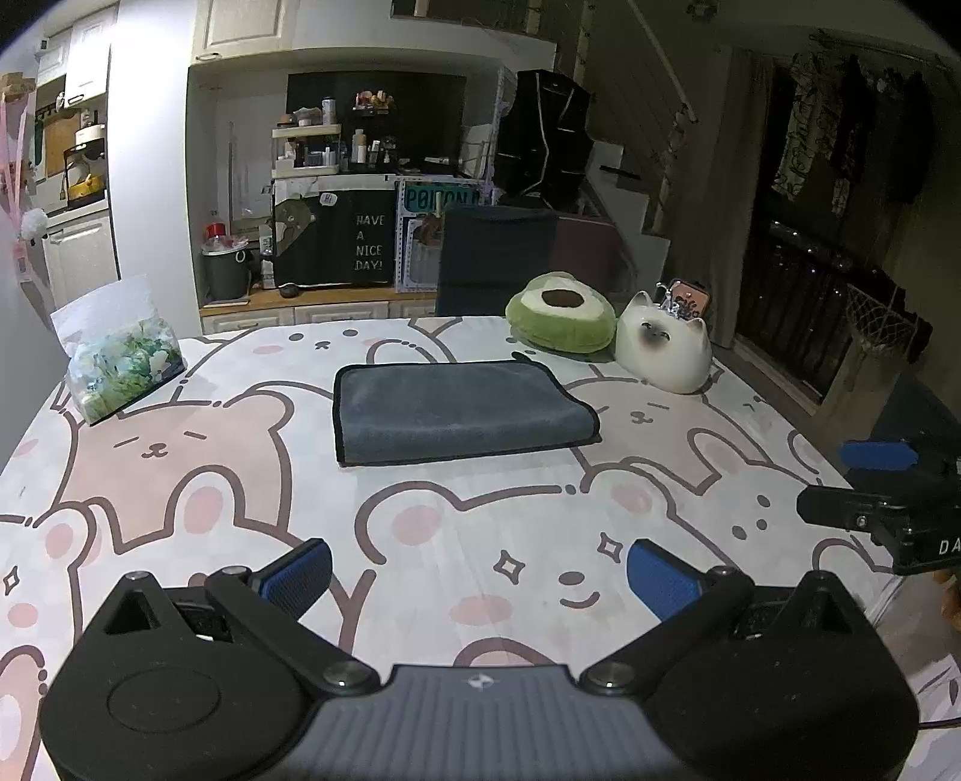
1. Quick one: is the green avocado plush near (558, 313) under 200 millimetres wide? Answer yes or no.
Yes
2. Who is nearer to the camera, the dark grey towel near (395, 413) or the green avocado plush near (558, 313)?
dark grey towel
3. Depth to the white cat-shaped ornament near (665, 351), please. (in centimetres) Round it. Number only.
63
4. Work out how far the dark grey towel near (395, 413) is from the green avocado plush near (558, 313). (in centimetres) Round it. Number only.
31
